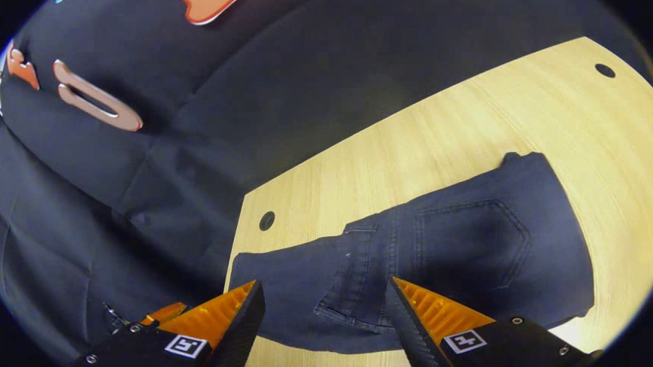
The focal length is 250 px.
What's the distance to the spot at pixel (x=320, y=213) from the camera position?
About 45.8 centimetres
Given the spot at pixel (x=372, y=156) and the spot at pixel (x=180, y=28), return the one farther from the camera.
The spot at pixel (x=372, y=156)
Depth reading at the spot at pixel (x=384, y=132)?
About 46.9 centimetres
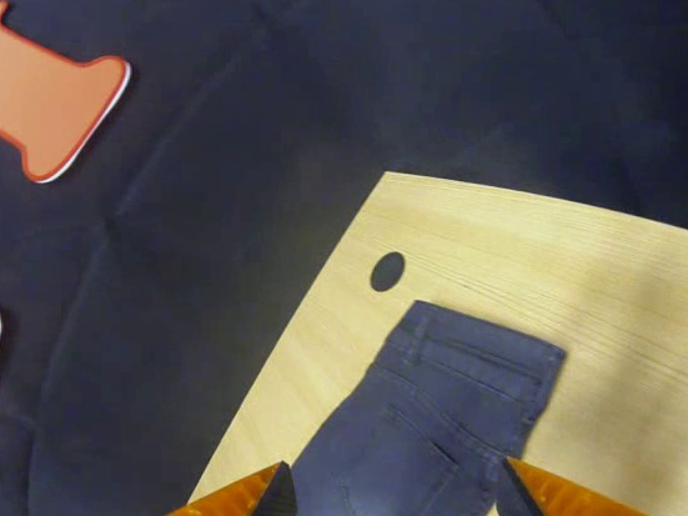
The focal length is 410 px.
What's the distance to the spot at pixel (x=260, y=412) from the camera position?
About 52.9 centimetres
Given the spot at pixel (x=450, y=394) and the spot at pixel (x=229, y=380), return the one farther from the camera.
The spot at pixel (x=229, y=380)
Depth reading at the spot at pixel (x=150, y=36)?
About 32.8 centimetres
